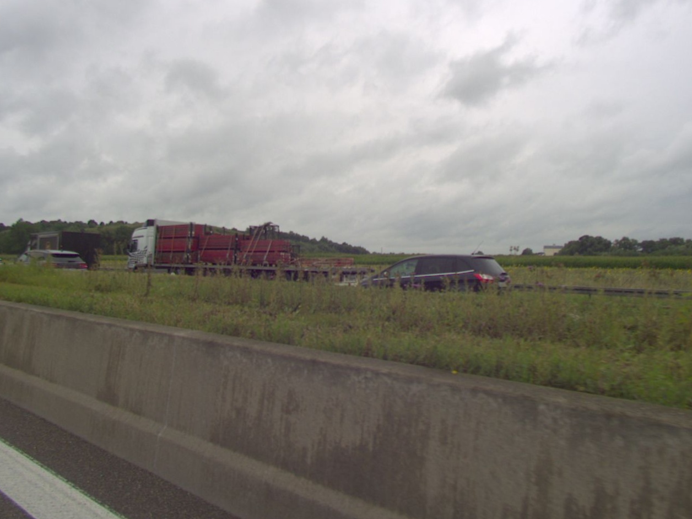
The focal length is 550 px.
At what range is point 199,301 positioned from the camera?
6516mm

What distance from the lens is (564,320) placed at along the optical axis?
3.92m

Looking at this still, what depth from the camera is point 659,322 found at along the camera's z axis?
393cm

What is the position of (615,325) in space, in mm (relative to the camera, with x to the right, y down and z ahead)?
(1820, 433, 3742)

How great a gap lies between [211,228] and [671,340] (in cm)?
2645

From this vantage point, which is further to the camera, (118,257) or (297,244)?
(297,244)

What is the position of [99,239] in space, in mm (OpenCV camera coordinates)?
(-13033, -1012, 28989)

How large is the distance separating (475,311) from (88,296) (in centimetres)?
519

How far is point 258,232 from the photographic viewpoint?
25.8 m

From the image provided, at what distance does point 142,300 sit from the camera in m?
6.61

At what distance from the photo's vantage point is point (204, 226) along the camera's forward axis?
2798 centimetres

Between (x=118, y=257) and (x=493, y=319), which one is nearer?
(x=493, y=319)

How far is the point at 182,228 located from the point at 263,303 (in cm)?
2356

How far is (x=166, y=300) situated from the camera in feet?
22.7

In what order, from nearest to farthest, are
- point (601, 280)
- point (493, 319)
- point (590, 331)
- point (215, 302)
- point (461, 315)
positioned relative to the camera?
point (601, 280), point (590, 331), point (493, 319), point (461, 315), point (215, 302)

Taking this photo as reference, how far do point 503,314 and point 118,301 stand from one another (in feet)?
15.6

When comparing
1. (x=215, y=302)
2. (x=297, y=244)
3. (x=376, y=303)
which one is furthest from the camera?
(x=297, y=244)

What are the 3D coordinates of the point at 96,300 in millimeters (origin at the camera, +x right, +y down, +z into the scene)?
(-3145, 498, 6905)

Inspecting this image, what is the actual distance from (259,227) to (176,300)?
1961 cm

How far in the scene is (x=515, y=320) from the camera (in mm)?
4248

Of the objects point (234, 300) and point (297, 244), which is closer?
point (234, 300)

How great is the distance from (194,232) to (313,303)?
23.1 m

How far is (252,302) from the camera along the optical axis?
6408 millimetres
